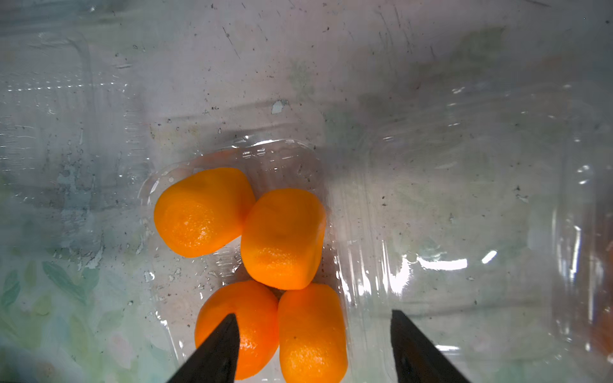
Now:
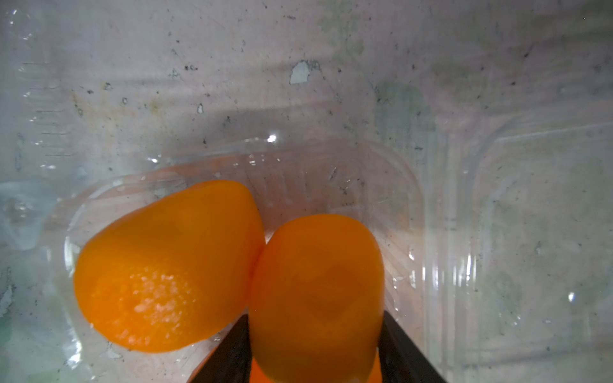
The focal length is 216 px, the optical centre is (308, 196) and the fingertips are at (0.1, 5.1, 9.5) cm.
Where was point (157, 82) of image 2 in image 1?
[196, 117]
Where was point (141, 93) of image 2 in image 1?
[187, 123]
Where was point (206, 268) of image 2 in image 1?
[216, 201]
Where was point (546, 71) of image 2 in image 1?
[432, 96]
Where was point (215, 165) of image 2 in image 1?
[225, 159]
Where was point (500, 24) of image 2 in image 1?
[397, 71]
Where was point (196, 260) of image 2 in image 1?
[212, 196]
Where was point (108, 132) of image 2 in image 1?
[167, 147]
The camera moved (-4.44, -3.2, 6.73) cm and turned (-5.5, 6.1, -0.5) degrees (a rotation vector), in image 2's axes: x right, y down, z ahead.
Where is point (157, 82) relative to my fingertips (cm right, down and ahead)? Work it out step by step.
Match in image 1: (196, 117)
Lens distortion: small
Without the rotation = (196, 117) rotated by (5.5, -6.1, 0.5) degrees = (160, 85)
Parallax in x = 160 - 157 = 3 px, too small to triangulate
Depth by eye ≈ 12.4 cm
Right of the camera ≈ -8.7 cm
Down from the camera ≈ -6.1 cm
From the fingertips = (right, down, depth) - fingertips = (-8.7, -6.1, 12.4) - (0.1, 5.1, 9.5) = (-8.8, -11.2, 2.9) cm
Between the fingers? no
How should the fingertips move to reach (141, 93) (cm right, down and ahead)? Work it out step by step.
Match in image 1: (187, 123)
Lens distortion: small
Without the rotation = (187, 123) rotated by (5.5, -6.1, 0.5) degrees = (150, 91)
Parallax in x = 150 - 141 = 9 px, too small to triangulate
Depth by eye ≈ 12.6 cm
Right of the camera ≈ -9.8 cm
Down from the camera ≈ -5.7 cm
From the fingertips = (right, down, depth) - fingertips = (-9.8, -5.7, 12.6) - (0.1, 5.1, 9.5) = (-9.9, -10.8, 3.1) cm
Between the fingers? no
